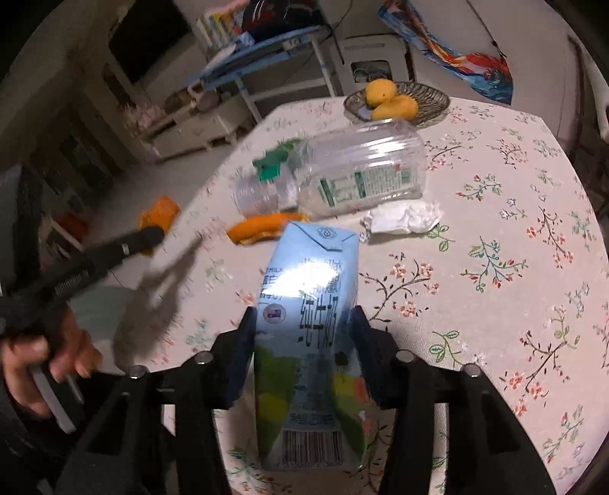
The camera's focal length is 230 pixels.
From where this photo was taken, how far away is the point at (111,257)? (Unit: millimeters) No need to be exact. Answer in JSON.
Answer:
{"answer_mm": 117}
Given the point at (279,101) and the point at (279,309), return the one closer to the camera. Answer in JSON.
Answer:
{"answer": "point at (279,309)"}
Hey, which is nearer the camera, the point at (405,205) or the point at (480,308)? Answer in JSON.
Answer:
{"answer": "point at (480,308)"}
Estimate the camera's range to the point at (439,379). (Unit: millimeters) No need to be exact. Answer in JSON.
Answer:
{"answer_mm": 64}
